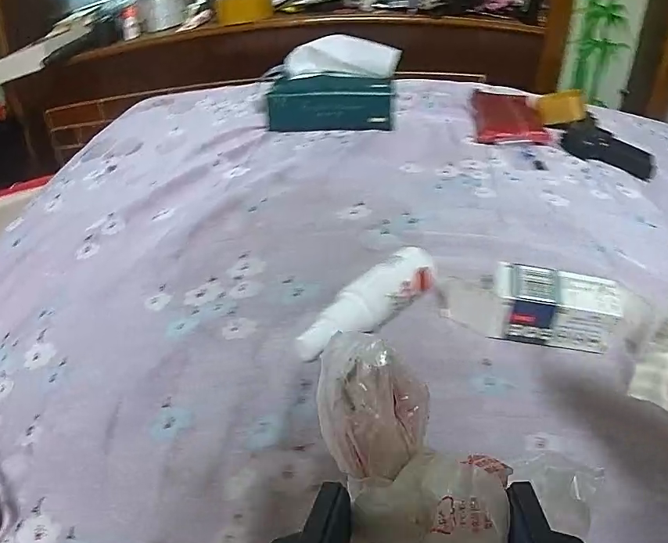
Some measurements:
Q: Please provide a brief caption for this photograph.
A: Gripper holding a plastic bag over floral fabric
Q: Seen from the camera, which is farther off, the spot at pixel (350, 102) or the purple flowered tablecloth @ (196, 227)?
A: Looks like the spot at pixel (350, 102).
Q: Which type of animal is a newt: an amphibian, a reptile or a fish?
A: An amphibian
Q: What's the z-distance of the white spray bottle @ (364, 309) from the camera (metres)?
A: Roughly 0.27 m from the viewpoint.
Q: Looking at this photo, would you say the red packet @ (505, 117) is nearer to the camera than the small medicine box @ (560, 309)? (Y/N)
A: N
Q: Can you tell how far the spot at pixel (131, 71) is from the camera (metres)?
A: 0.87 m, roughly.
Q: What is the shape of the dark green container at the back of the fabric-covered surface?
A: It is a rectangular box.
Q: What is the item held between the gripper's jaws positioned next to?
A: It is next to a white bottle lying on its side.
